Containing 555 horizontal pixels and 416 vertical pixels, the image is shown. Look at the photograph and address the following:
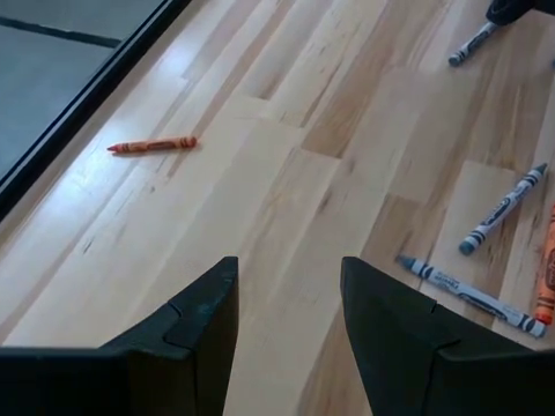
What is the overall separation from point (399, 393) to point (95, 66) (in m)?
2.325

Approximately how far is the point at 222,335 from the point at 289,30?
0.406 meters

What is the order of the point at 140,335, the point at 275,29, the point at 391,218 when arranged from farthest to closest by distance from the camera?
the point at 275,29 → the point at 391,218 → the point at 140,335

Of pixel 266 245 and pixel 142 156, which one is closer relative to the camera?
pixel 266 245

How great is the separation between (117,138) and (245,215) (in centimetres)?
17.4

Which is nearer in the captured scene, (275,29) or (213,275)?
(213,275)

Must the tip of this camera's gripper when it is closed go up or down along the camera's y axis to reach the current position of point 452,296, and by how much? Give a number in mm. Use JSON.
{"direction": "down", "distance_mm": 37}

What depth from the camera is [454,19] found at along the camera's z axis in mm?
377

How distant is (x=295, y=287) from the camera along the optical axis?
0.265 meters

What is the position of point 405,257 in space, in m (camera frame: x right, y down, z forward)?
(0.087, 0.034, 0.261)

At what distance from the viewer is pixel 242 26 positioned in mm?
435

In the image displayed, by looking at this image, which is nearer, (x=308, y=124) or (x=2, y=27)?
(x=308, y=124)

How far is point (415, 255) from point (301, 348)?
10.1 cm

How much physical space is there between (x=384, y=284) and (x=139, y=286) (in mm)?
243

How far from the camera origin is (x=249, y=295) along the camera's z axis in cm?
26.8

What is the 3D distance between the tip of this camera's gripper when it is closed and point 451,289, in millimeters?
173

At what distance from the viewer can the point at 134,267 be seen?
0.295m

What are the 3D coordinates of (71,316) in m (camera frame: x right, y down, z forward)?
(-0.161, 0.084, 0.282)

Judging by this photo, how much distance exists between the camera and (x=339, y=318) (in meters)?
0.249

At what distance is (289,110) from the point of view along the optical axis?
354mm

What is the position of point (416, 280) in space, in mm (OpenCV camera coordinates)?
(93, 48, 254)

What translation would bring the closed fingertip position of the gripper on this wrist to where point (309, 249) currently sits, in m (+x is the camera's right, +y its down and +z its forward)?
(0.018, 0.010, 0.168)

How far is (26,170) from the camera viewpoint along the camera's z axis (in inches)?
14.00

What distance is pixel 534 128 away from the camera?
0.297m

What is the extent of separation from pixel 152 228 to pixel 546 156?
31.0cm

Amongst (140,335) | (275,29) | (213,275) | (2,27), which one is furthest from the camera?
(2,27)

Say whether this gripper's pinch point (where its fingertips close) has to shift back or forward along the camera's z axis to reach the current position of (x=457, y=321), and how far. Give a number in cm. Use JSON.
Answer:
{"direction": "back", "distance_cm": 4.1}
